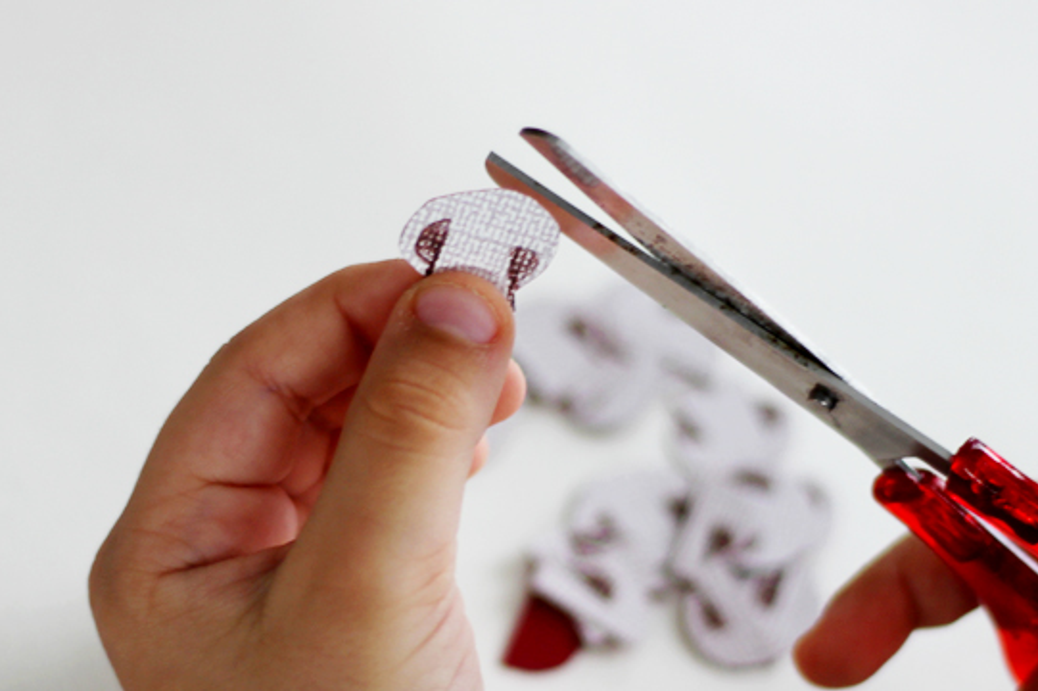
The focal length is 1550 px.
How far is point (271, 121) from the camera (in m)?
0.338
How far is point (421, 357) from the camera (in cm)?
20.4
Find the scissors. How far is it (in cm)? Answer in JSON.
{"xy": [994, 505], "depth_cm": 23.1}
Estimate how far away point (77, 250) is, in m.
0.312
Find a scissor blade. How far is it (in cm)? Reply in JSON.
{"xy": [737, 329], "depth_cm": 22.2}
